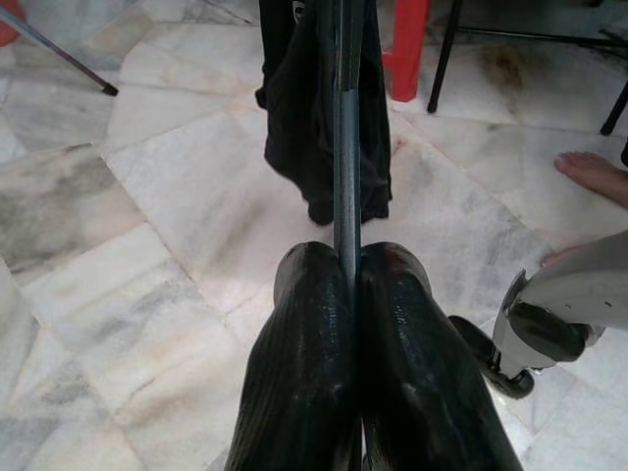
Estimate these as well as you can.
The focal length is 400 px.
In this image, the depth of the spot at (39,26) is roughly 108.5 centimetres.
In this image, the depth of the spot at (136,421) is roughly 72.2 centimetres.
In this image, the depth of the spot at (281,312) is roughly 6.8 centimetres.
In this image, the depth of the spot at (27,387) is roughly 74.4 centimetres.
In this image, the depth of the spot at (250,207) is roughly 88.0 centimetres.
In this image, the depth of the spot at (537,146) is roughly 94.4 centimetres.
The spot at (514,243) lies at a distance from the spot at (250,207) of about 57.9 centimetres.
The estimated depth of the spot at (514,243) from the camera is 84.9 centimetres.
